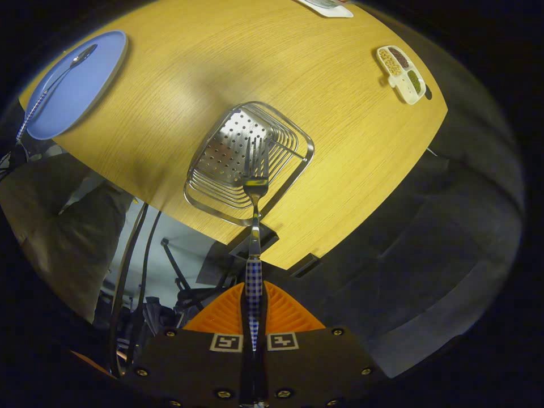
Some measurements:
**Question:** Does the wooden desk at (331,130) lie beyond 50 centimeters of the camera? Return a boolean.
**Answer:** false

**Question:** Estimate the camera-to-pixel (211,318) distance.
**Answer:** 7.9 centimeters

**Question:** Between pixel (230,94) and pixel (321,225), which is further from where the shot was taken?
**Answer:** pixel (321,225)

